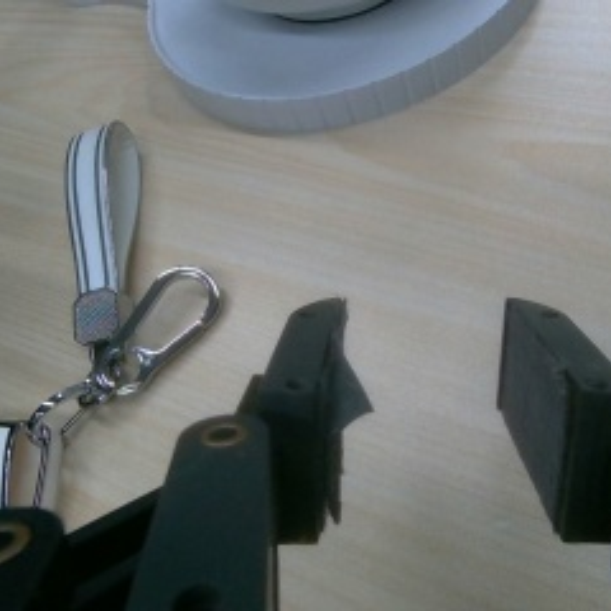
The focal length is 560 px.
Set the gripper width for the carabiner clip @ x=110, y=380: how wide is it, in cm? 1.8 centimetres
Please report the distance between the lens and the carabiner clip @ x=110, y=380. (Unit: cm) That's 16.6 centimetres.
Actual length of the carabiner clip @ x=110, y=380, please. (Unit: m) Looks like 0.049 metres.
